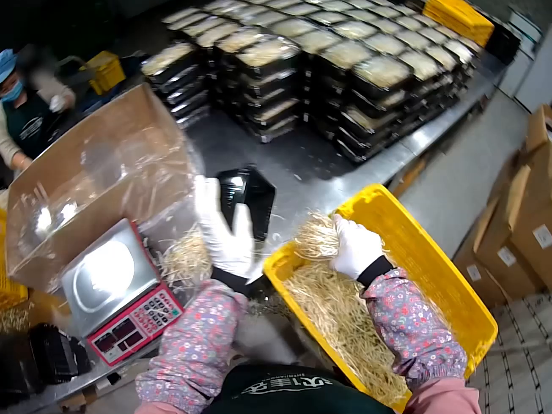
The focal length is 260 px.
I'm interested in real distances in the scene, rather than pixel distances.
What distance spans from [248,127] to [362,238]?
1.886 ft

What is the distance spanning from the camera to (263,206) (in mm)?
539

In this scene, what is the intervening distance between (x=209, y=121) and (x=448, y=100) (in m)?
1.038

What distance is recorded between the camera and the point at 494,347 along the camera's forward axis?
0.839 m

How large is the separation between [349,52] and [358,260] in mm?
566

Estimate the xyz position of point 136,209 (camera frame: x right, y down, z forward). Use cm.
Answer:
(-40.2, 0.8, 67.4)

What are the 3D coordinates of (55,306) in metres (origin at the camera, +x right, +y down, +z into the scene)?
(-0.757, 0.342, 0.600)

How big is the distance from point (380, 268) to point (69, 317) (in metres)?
0.913

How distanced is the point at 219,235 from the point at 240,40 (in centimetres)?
62.6

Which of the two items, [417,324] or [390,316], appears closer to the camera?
[417,324]

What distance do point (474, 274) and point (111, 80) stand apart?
3.466 meters

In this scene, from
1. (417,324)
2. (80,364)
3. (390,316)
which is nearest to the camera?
(417,324)

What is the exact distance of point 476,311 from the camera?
0.517 metres

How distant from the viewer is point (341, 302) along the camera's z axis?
2.190ft

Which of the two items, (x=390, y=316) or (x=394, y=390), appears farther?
(x=394, y=390)

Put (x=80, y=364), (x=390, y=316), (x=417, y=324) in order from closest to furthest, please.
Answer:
(x=417, y=324), (x=390, y=316), (x=80, y=364)

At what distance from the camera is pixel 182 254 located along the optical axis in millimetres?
661

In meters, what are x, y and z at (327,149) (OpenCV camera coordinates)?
(0.173, -0.192, 0.847)

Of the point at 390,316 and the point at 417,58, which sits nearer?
the point at 390,316

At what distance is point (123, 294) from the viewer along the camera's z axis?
0.541 m

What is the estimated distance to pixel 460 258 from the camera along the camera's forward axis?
1379 mm

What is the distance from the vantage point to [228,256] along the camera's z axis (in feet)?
1.221

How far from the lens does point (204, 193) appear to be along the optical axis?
36.9 centimetres
